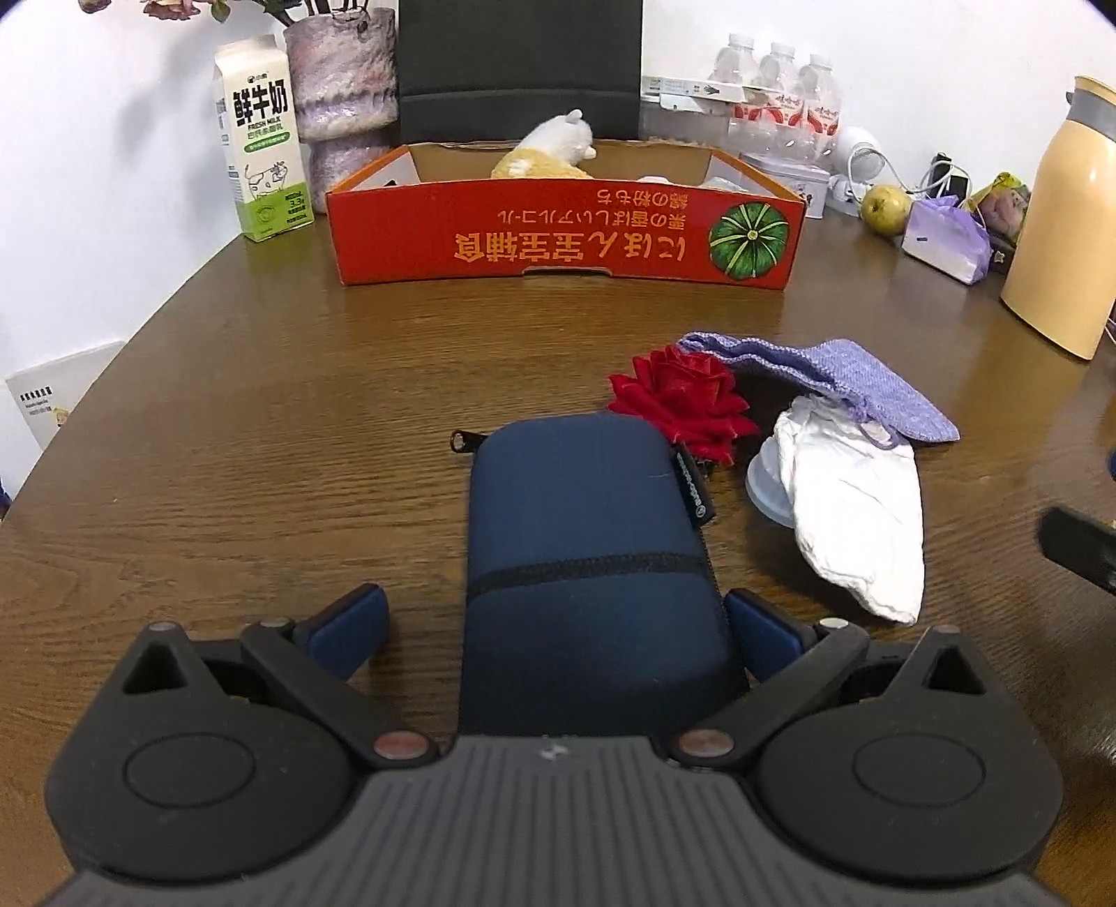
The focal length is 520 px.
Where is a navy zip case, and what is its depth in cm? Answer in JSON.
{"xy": [586, 545], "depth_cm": 13.9}
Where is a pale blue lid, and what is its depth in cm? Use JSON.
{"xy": [764, 481], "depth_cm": 17.7}
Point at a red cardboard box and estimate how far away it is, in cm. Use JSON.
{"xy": [558, 236], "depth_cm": 31.7}
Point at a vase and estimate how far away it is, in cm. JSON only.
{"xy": [342, 76], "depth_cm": 38.5}
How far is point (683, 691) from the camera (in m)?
0.108
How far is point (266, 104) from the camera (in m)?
0.369
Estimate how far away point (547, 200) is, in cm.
29.8
